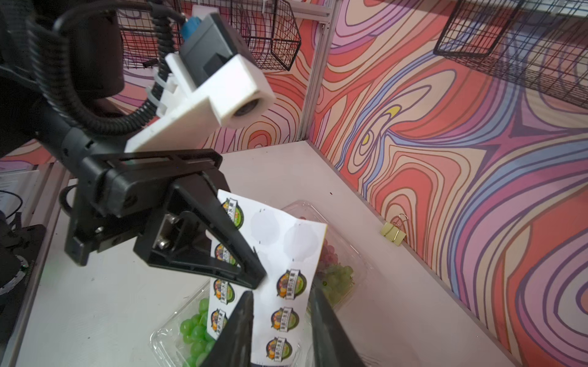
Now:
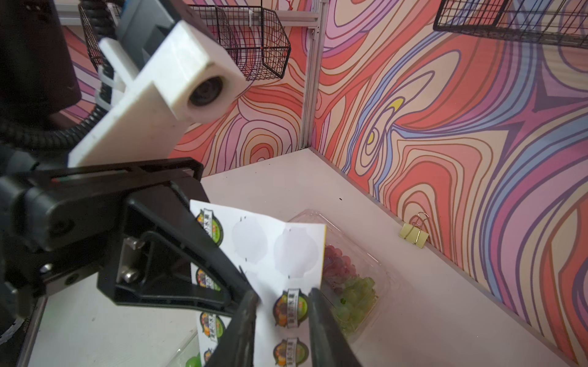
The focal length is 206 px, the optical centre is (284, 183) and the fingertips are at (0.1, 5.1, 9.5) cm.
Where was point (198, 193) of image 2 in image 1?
[222, 183]
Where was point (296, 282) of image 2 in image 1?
[298, 264]
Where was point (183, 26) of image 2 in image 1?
[239, 58]
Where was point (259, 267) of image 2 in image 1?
[270, 250]
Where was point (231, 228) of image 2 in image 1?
[250, 216]
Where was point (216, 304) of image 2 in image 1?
[230, 274]
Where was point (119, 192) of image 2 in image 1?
[168, 178]
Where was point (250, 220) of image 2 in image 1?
[268, 212]
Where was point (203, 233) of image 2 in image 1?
[227, 217]
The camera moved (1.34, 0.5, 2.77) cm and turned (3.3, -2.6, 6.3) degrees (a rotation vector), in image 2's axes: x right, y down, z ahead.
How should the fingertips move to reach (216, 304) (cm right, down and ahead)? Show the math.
Same point in image 1: (230, 274)
Lens distortion: small
Without the rotation = (230, 274) rotated by (-3.3, 2.6, -6.3) degrees = (250, 293)
Parallax in x = 250 - 216 = 34 px
Pixels from centre = 250 - 284 = -34 px
Depth = (focal length · move right - pixels from centre · move ahead) / parallax = (206 · 1.34 - (-34) · 2.77) / 34 = (276.04 - (-94.18)) / 34 = 370.22 / 34 = 10.9 cm
Right of the camera ≈ -3.6 cm
Down from the camera ≈ 6.0 cm
Offset = (right, down, depth) - fingertips = (-3.6, 6.0, 10.9) - (0.1, 5.1, 9.5) = (-3.7, 0.9, 1.4) cm
Between the fingers? maybe
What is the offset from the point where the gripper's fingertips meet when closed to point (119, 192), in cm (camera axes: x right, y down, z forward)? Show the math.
Same point in image 1: (168, 178)
Lens distortion: small
Without the rotation = (168, 178) rotated by (-3.3, 2.6, -6.3) degrees = (181, 202)
Parallax in x = 181 - 119 = 62 px
Pixels from centre = 181 - 284 = -103 px
Depth = (focal length · move right - pixels from centre · move ahead) / parallax = (206 · 1.34 - (-103) · 2.77) / 62 = (276.04 - (-285.31)) / 62 = 561.35 / 62 = 9.1 cm
Right of the camera = (x - centre x) · depth / focal length = (119 - 284) · 9.1 / 206 = -7.3 cm
Down from the camera = (y - centre y) · depth / focal length = (192 - 183) · 9.1 / 206 = 0.4 cm
Offset = (right, down, depth) - fingertips = (-7.3, 0.4, 9.1) - (0.1, 5.1, 9.5) = (-7.4, -4.7, -0.4) cm
Between the fingers? no
